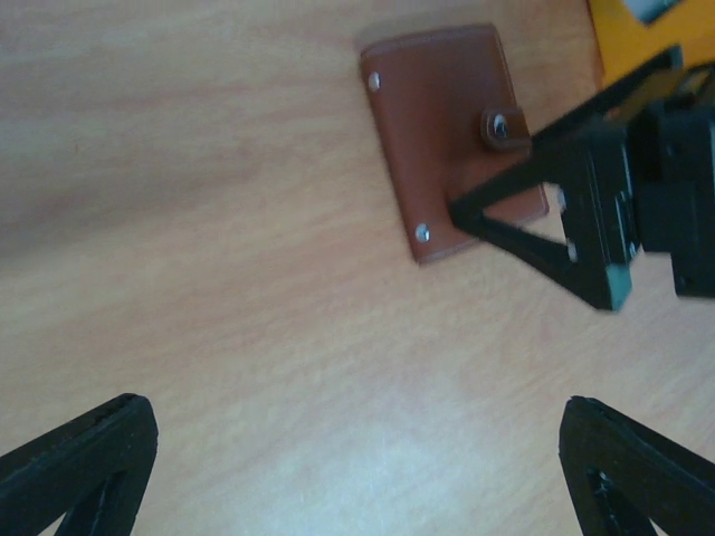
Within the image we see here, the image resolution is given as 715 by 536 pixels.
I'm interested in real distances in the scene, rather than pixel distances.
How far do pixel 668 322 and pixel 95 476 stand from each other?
35.5 centimetres

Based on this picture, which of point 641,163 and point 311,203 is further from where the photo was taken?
point 311,203

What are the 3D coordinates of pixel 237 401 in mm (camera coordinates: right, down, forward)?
(-47, 55, 176)

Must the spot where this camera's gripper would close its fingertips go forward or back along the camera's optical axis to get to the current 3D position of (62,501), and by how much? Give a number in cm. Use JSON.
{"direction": "back", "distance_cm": 2.8}

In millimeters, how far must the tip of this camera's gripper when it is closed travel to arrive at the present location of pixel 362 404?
109

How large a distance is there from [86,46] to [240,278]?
10.1 cm

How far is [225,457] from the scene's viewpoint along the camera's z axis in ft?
0.567

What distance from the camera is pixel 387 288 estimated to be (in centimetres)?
20.8

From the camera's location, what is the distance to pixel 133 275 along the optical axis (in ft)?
0.529

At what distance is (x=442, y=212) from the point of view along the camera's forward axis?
209 mm

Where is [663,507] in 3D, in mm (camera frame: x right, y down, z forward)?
(46, 36, 64)

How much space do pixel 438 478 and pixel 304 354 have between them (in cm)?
9.7

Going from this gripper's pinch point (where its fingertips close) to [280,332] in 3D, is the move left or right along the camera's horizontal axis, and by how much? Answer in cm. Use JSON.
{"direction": "left", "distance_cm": 3.1}

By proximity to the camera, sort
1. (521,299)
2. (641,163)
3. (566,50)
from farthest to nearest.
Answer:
(566,50)
(521,299)
(641,163)

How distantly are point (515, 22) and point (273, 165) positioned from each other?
17.6 centimetres

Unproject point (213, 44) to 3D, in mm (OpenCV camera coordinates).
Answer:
(-57, -90, 177)

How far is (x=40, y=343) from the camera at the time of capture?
14.8 centimetres

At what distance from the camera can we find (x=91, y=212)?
156mm

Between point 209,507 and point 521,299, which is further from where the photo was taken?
point 521,299

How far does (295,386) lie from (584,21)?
11.37 inches

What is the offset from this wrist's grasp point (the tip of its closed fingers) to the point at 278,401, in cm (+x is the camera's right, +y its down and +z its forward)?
(-3.2, 2.4, 8.8)

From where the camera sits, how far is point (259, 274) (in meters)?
0.182

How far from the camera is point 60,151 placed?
0.501 feet

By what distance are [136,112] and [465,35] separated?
0.512 feet

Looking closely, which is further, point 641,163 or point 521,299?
point 521,299

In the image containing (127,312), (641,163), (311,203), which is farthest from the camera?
(311,203)

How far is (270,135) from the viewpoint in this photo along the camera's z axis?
18.6 centimetres
